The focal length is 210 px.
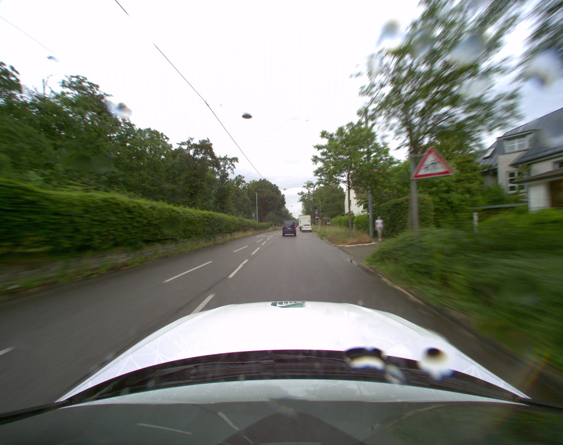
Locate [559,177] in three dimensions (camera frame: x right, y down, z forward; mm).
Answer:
(12958, -2055, 9946)

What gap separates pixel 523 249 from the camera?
3453 mm

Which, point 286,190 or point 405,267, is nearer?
point 405,267

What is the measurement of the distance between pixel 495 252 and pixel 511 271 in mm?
735

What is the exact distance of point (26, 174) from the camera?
11.3m

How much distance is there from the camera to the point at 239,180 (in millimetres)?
66213

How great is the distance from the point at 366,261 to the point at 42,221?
9815 millimetres

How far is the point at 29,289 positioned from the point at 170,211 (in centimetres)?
639

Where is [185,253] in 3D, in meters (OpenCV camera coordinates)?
(-5.72, 1.82, 12.08)

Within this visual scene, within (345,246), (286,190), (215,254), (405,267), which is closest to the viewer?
(405,267)

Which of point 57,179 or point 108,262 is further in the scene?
point 57,179

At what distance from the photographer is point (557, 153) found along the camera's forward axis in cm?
1384

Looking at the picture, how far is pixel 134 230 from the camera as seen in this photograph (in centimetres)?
890

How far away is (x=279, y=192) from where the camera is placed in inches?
3100

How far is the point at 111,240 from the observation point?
8055 mm

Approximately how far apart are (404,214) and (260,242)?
10.3m

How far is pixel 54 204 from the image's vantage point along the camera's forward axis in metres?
5.83

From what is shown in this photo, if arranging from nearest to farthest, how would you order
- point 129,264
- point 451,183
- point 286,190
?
point 129,264 → point 451,183 → point 286,190

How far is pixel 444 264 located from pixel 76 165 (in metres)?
21.3

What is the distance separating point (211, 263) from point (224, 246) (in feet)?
23.1

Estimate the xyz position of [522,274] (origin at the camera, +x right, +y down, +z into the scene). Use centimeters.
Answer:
(318, 71, 282)

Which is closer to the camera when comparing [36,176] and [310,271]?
[310,271]

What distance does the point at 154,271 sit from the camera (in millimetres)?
6822
